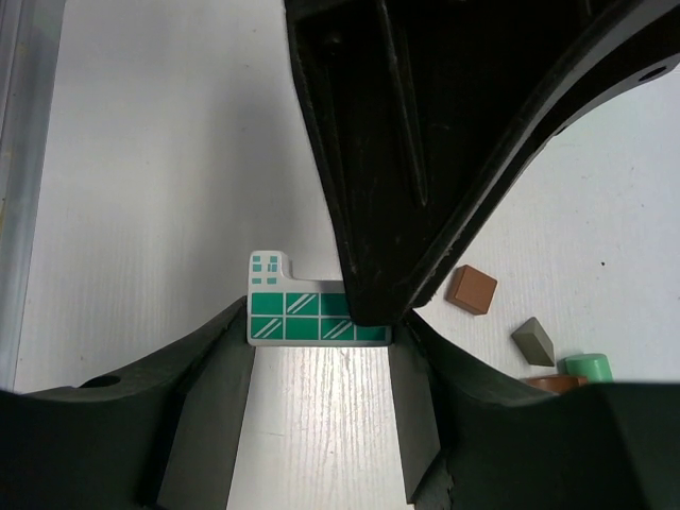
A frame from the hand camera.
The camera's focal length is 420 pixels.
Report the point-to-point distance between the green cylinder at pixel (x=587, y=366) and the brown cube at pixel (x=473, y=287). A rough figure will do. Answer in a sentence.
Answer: A string stretched from the green cylinder at pixel (x=587, y=366) to the brown cube at pixel (x=473, y=287) would measure 0.10 m.
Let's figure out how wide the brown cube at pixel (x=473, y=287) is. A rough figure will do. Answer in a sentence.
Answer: The estimated width of the brown cube at pixel (x=473, y=287) is 0.03 m.
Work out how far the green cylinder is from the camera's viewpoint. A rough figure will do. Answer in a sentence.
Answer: The distance between the camera and the green cylinder comes out to 0.31 m.
